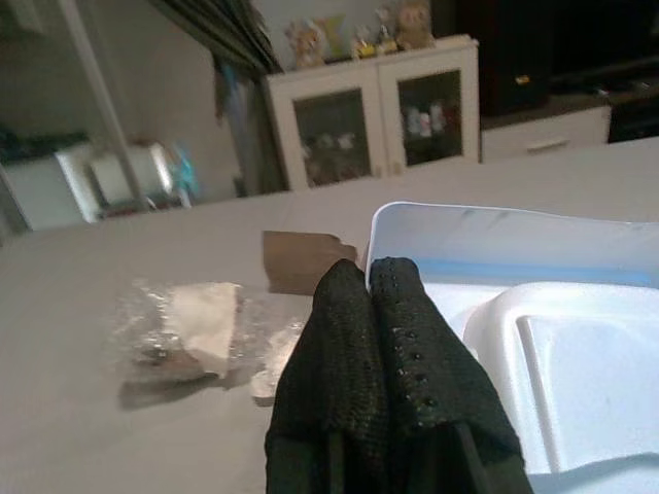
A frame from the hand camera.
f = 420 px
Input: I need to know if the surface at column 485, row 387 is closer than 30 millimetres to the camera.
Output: Nope.
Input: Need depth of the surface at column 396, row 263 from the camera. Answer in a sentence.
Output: The camera is separated from the surface at column 396, row 263 by 91 millimetres.
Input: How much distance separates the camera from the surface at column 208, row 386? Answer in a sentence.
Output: The picture puts the surface at column 208, row 386 at a depth of 282 millimetres.
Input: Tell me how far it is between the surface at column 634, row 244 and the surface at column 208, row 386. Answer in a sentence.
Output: Measured point to point, the surface at column 634, row 244 and the surface at column 208, row 386 are 253 millimetres apart.
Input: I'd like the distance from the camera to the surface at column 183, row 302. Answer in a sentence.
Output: The surface at column 183, row 302 appears at a camera distance of 280 millimetres.
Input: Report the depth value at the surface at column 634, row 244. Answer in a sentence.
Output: The camera sees the surface at column 634, row 244 at a depth of 153 millimetres.
